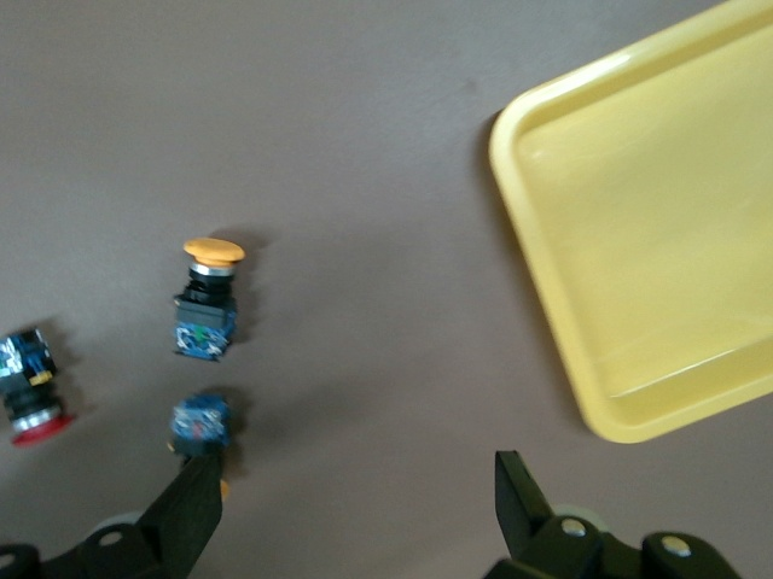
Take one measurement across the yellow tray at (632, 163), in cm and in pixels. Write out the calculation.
Real size ≈ 26.1 cm
Opposite edges: (620, 51), (747, 400)
Size in pixels = √((747 − 620)² + (400 − 51)²) = 371 px
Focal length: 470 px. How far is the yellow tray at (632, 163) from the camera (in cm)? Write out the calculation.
Depth = focal length × real size / size in pixels = 470 × 26.1 / 371 = 33.1 cm
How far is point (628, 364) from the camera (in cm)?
36.0
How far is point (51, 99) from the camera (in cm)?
31.2
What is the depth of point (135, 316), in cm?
34.5
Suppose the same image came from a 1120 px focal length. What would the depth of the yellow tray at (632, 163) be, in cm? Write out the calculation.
Depth = focal length × real size / size in pixels = 1120 × 26.1 / 371 = 78.8 cm
